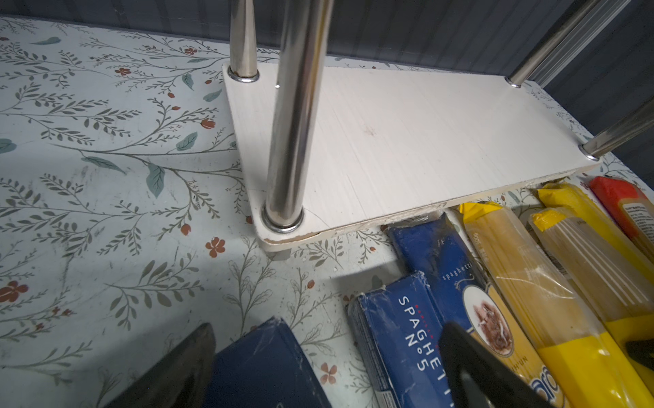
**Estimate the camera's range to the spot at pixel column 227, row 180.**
24.1 centimeters.

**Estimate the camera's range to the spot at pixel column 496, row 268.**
25.2 centimeters.

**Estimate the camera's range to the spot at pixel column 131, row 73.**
28.6 centimeters.

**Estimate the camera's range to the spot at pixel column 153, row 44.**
32.4 centimeters.

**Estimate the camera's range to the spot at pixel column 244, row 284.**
19.5 centimeters.

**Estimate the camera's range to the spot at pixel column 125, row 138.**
23.7 centimeters.

